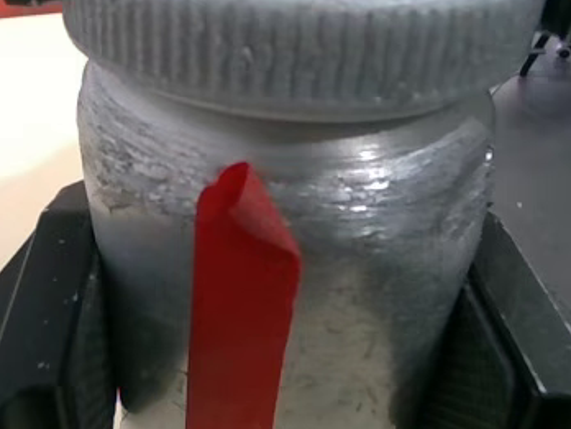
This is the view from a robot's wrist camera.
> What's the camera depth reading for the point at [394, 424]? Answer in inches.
3.1
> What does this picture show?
It shows a close-up of a worn silver container with a ridged lid and a red strip on its front, between the dark fingers of a gripper.
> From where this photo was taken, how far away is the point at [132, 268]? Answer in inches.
2.6
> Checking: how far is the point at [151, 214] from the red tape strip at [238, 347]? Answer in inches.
0.6
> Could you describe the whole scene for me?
A scuffed, silvery cylindrical container with a ridged lid fills most of the view, with a strip of red material running down its front and curling at the top. Dark gripper fingers sit on either side of it. Behind it there is a pale surface on the left and a grey floor on the right.
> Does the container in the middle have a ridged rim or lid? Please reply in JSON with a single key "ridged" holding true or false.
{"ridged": true}
